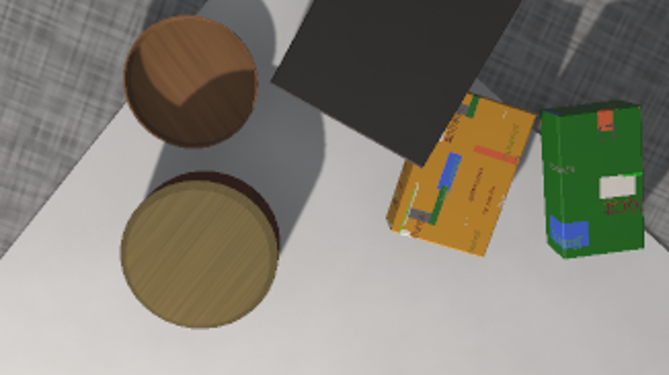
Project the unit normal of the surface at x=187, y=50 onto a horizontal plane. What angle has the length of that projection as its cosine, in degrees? 90
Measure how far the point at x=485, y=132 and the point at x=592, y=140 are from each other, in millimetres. 59
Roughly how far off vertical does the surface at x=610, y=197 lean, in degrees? 90
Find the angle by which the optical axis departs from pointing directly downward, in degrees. 13
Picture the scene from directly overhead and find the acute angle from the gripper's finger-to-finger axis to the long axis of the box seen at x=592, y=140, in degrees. 84
